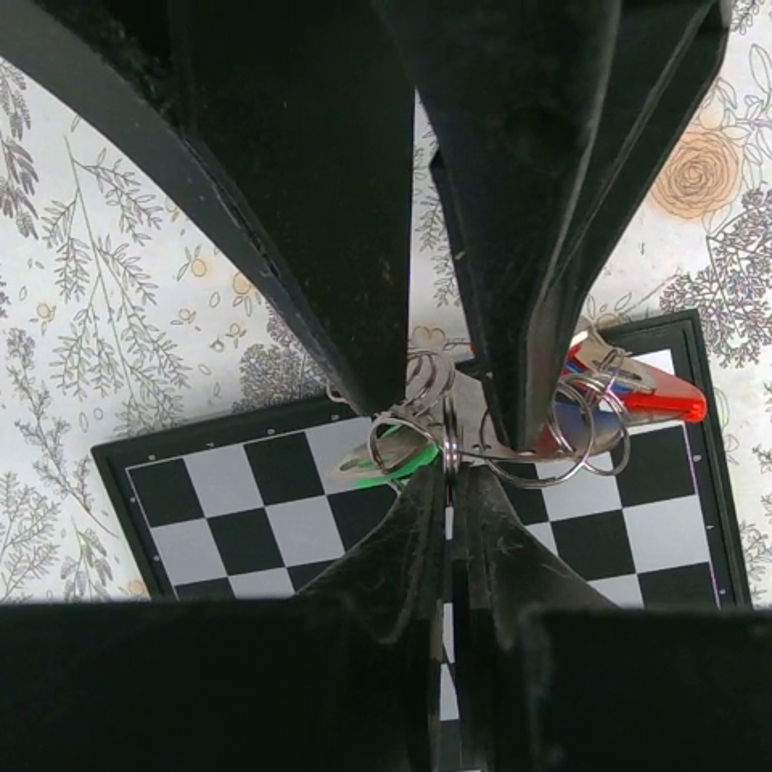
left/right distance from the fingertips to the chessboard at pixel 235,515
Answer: 122 mm to the left.
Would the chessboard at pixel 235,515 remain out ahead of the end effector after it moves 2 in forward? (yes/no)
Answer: Yes.
